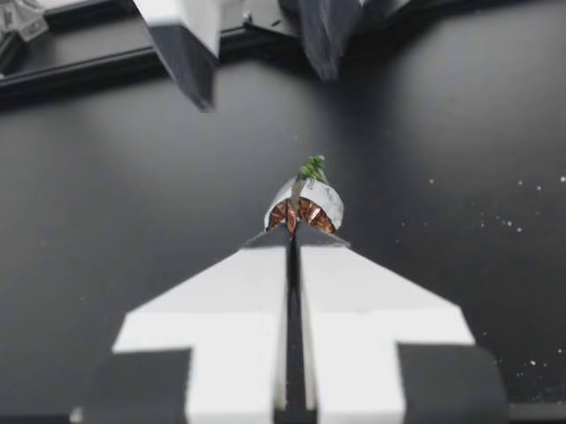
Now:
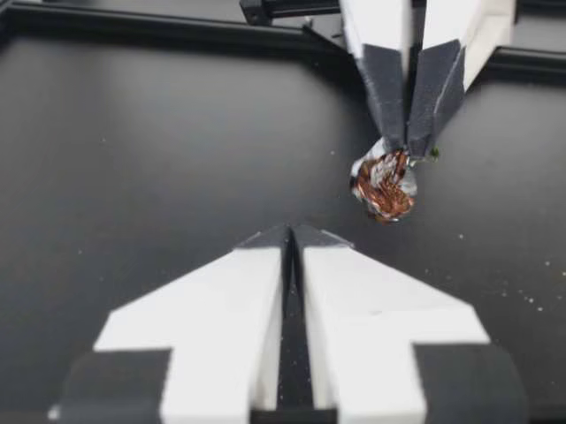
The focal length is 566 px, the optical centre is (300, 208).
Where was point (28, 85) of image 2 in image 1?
[11, 157]
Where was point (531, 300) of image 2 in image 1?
[513, 223]
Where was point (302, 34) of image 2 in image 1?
[245, 31]
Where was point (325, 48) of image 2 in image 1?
[270, 37]
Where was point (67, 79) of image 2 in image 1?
[44, 141]
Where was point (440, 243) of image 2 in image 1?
[416, 193]
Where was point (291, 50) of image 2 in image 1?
[242, 49]
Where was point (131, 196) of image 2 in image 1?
[120, 233]
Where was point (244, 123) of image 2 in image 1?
[211, 133]
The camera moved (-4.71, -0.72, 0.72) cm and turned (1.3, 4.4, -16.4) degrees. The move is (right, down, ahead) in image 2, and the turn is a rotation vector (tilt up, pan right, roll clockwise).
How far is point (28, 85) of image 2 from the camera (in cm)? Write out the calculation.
Same point in image 1: (11, 157)
Lens distortion: small
With the camera's turn undone = (11, 157) rotated by (-1.3, -4.4, 16.4) degrees = (-19, 79)
Shift in x = -19 - 28 = -47 px
Pixels from centre = -19 - 300 = -319 px
Depth = (focal length * move right - pixels from centre * move ahead) / shift = (566 * (-4.71) - (-319) * 0.72) / (-47) = (-2665.86 - (-229.68)) / (-47) = -2436.18 / (-47) = 51.8 cm
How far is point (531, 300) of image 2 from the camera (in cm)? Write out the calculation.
Same point in image 1: (513, 223)
Lens distortion: small
With the camera's turn undone = (513, 223) rotated by (-1.3, -4.4, 16.4) degrees = (451, 287)
Shift in x = 451 - 531 = -80 px
Pixels from centre = 451 - 300 = 151 px
Depth = (focal length * move right - pixels from centre * move ahead) / shift = (566 * (-4.71) - 151 * 0.72) / (-80) = (-2665.86 - 108.72) / (-80) = -2774.58 / (-80) = 34.7 cm
